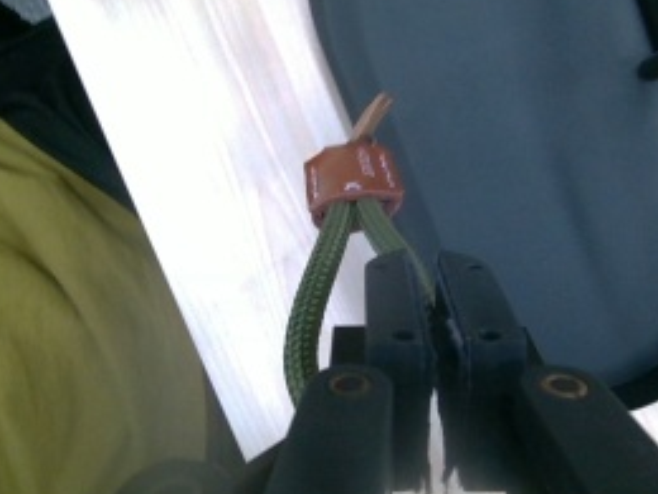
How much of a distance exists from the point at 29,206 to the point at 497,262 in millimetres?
291

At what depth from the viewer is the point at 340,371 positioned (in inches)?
2.88

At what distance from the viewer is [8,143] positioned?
0.398 metres

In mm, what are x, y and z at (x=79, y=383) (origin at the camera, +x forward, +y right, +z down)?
(365, -159, 88)

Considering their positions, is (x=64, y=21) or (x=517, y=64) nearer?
(x=517, y=64)

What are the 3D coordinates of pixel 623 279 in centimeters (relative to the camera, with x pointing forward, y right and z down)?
(27.1, 15.2, 1.7)

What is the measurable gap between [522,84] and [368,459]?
0.254m

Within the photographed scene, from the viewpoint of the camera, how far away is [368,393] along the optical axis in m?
0.068

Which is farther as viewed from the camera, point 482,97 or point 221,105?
point 221,105

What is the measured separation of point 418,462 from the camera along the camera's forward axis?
0.260 feet

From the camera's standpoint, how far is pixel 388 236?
5.41 inches

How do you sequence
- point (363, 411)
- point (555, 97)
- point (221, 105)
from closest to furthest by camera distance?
1. point (363, 411)
2. point (555, 97)
3. point (221, 105)

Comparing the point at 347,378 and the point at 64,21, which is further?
the point at 64,21

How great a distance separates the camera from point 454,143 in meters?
0.279

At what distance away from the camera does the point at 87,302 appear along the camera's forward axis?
358 mm

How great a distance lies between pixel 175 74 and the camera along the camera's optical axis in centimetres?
30.1

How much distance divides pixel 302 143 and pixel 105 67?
0.375 ft

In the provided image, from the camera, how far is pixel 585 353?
0.280 metres

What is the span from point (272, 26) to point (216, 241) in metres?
0.117

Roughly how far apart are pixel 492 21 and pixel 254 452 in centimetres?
26.6

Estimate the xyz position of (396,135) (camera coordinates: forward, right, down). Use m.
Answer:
(0.284, 0.035, -0.057)

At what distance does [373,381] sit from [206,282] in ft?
0.831

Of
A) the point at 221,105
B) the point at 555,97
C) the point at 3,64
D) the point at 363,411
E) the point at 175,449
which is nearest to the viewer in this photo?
the point at 363,411
